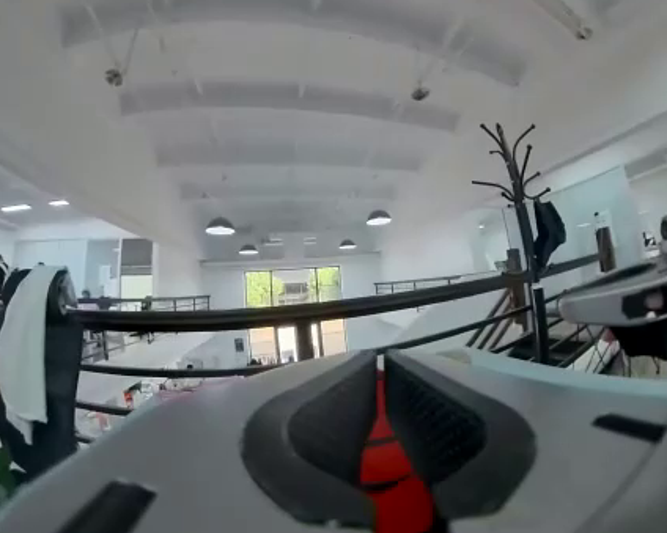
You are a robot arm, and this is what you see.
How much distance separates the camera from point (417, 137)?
12.8 ft

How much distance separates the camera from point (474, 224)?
13.6 ft

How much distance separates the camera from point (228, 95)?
9.3 ft

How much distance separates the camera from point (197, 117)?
10.4 ft

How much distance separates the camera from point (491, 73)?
6.6 ft

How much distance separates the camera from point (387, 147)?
13.9 ft

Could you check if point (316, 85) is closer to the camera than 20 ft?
yes

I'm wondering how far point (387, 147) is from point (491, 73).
7.9 ft

